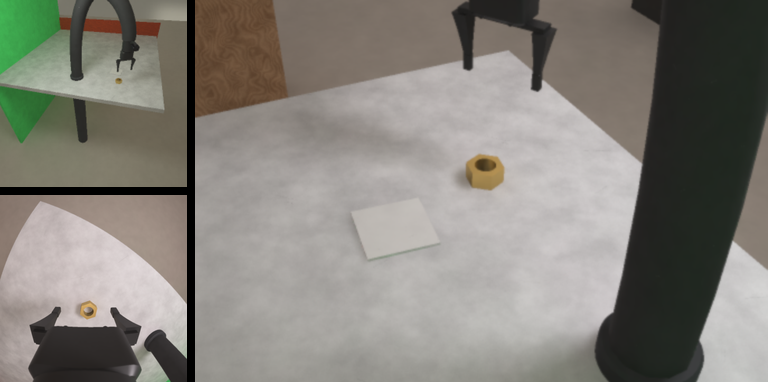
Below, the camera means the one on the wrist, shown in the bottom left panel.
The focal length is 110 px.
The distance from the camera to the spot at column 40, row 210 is 21.2 cm.
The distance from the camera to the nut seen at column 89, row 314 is 27.2 cm.
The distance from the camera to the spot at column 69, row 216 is 22.6 cm.
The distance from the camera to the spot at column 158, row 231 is 93.1 cm.
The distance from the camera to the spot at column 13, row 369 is 31.9 cm.
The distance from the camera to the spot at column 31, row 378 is 33.6 cm.
